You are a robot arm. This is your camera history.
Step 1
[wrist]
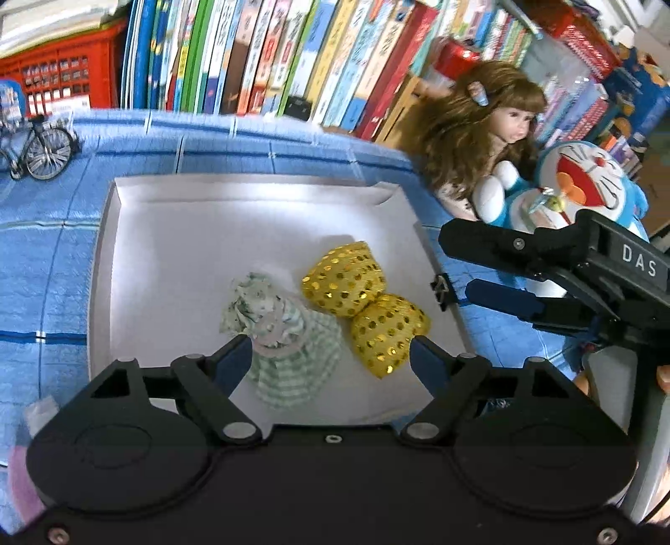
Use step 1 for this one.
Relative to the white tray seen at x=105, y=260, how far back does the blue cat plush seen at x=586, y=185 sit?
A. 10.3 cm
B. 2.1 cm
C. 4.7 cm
A.

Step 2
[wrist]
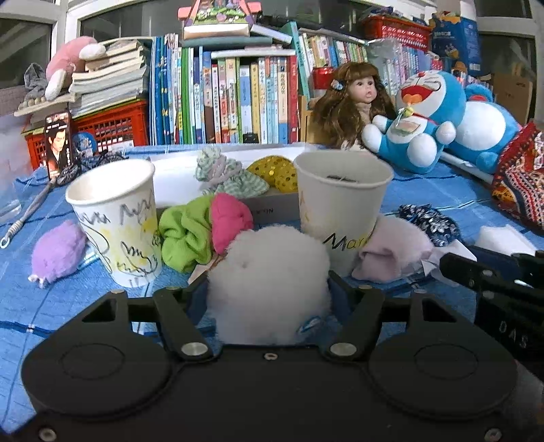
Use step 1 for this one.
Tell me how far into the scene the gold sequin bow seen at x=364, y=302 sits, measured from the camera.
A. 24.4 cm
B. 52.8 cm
A.

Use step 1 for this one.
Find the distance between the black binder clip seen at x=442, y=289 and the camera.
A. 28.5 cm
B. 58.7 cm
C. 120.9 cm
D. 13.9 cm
A.

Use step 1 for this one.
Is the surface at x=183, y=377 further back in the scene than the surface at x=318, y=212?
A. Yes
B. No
B.

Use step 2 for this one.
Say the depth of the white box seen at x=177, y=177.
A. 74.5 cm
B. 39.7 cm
B.

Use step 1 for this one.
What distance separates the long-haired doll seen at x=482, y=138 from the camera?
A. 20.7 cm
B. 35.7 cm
B.

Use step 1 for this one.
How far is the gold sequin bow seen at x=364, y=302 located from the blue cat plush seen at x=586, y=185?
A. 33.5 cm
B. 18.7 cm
A.

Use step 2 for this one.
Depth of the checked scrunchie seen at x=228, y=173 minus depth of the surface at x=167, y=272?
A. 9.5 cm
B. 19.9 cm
A.

